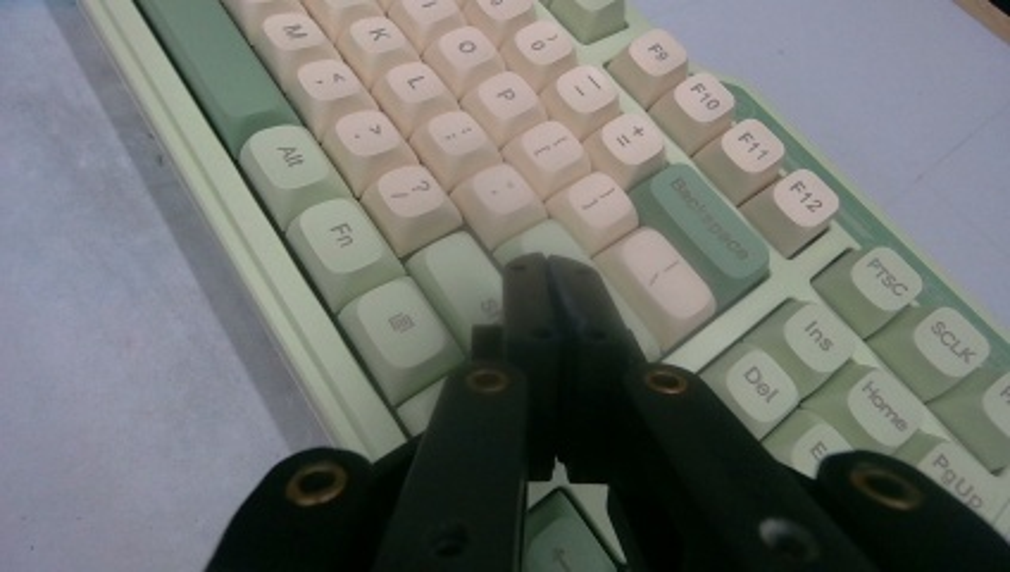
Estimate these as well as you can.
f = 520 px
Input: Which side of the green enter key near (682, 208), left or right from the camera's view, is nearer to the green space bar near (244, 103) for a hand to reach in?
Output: Left
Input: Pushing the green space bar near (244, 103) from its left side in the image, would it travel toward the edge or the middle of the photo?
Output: The middle
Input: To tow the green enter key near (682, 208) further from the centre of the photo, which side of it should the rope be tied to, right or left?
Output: Right
